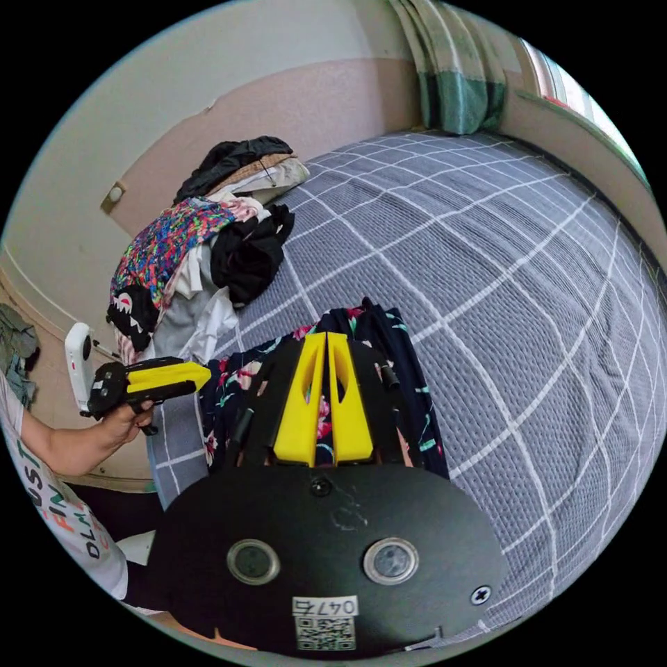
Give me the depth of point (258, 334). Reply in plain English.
Looks like 13.3 in.
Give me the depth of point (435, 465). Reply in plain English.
Looks like 7.1 in.
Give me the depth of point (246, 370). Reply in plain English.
Looks like 11.9 in.
